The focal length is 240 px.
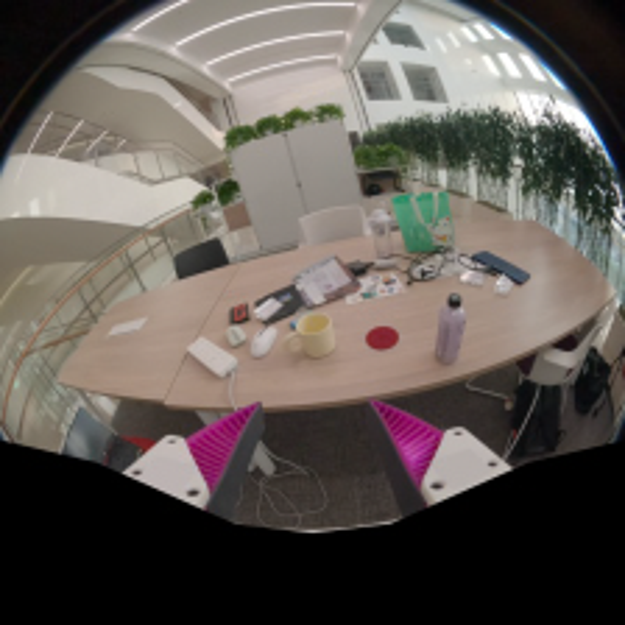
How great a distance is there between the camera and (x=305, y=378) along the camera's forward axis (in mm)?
596

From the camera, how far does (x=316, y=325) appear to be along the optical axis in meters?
0.67

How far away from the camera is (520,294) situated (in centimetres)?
61.6

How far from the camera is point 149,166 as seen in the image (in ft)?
11.45

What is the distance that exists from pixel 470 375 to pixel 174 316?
122.9cm

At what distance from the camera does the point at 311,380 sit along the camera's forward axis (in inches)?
23.08

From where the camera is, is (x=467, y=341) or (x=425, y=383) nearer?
(x=425, y=383)

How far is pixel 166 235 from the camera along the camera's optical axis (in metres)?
4.01

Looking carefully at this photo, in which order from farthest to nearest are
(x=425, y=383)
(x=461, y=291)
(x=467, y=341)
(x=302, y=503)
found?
(x=302, y=503) > (x=461, y=291) > (x=467, y=341) > (x=425, y=383)

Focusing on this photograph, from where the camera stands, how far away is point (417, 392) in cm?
50.1

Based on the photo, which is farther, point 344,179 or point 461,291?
point 344,179

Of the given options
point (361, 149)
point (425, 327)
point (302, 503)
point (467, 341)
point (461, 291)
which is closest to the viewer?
point (467, 341)

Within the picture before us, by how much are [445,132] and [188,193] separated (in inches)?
217.41

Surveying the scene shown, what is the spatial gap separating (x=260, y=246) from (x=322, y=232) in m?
2.23

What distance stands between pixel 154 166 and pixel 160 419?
4.97 meters

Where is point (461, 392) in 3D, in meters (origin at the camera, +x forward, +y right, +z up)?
(1.382, 1.015, -0.556)

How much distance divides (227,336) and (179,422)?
63.96 inches

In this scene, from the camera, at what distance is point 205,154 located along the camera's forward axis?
5.18 meters

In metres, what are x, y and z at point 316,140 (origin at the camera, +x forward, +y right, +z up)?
(2.572, 0.034, 2.186)

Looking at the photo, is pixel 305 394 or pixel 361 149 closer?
pixel 305 394

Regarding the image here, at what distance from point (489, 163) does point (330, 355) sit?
3328 millimetres

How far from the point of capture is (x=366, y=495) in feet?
3.42

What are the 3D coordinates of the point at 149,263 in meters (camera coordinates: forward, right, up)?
(3.660, -3.022, 0.871)
